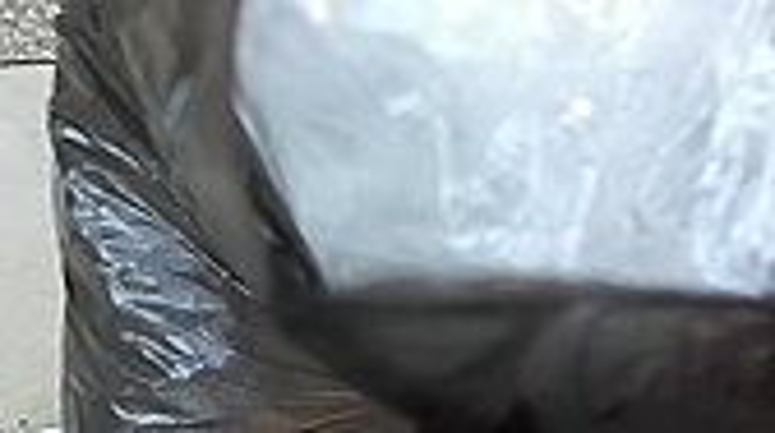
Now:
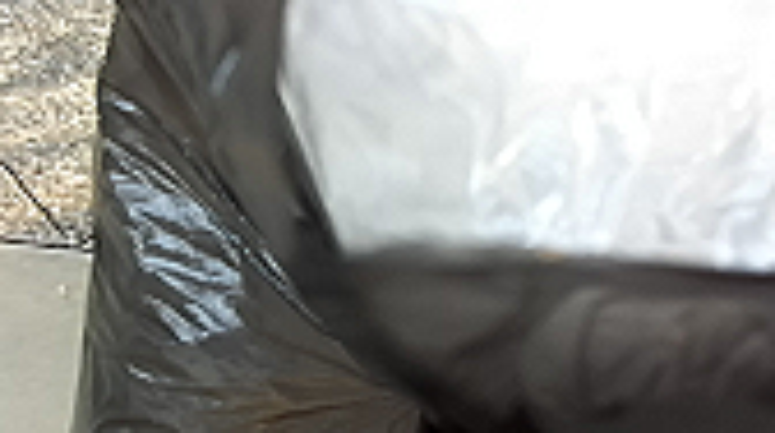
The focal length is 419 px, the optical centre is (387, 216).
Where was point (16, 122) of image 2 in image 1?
out of view
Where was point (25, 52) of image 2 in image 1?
out of view
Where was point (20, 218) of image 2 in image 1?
out of view
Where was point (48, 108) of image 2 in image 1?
out of view
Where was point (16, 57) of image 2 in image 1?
out of view
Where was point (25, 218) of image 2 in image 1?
out of view
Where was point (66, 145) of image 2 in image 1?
out of view
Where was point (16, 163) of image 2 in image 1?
out of view
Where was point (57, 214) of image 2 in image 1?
out of view
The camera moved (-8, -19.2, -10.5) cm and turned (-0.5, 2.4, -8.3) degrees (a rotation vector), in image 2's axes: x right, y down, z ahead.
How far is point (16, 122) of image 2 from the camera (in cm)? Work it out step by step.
Match in image 1: out of view, so can't triangulate
Estimated depth ≈ 64.4 cm
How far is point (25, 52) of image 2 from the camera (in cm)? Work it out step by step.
Match in image 1: out of view, so can't triangulate
Estimated depth ≈ 64.8 cm
